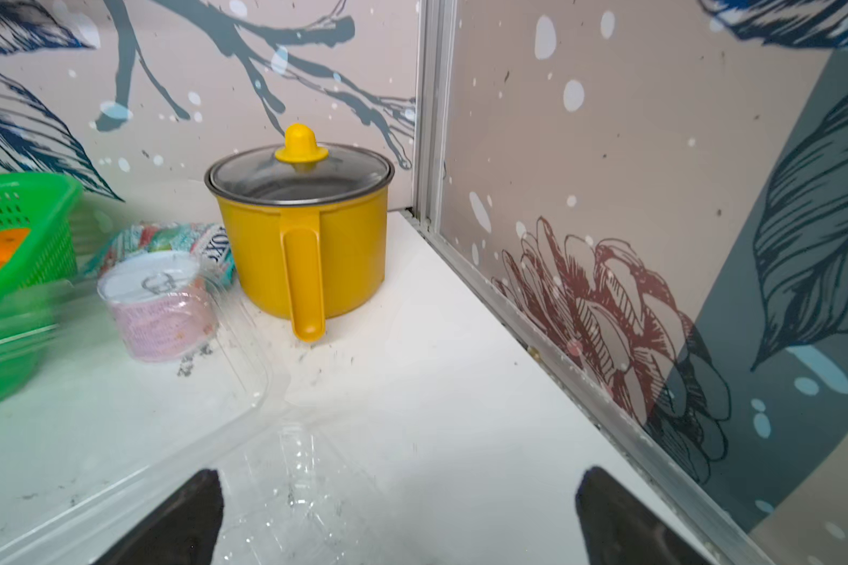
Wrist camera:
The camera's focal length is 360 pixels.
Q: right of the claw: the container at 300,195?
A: no
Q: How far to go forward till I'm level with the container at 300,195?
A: 22.3 cm
